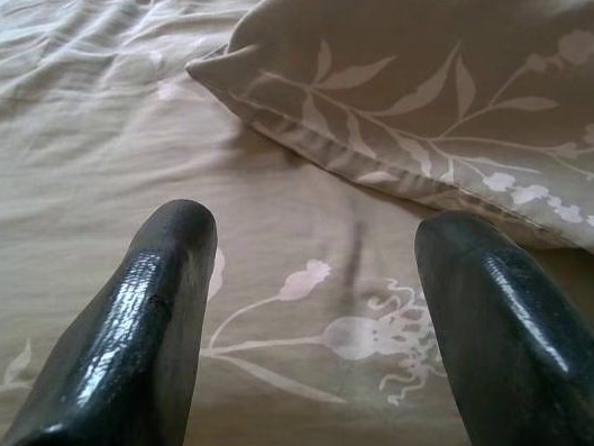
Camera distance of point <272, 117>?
30.8 cm

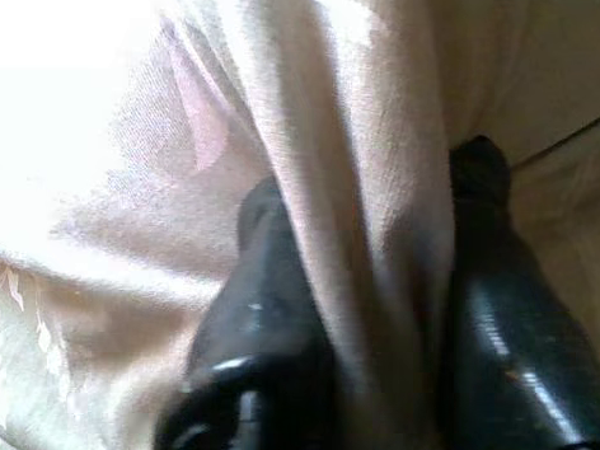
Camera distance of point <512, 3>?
7.4 cm

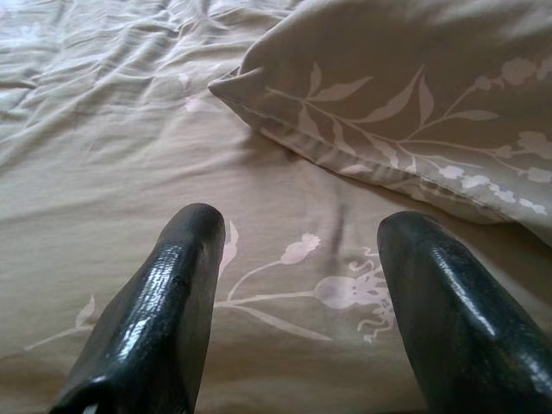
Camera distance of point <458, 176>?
24.0 cm

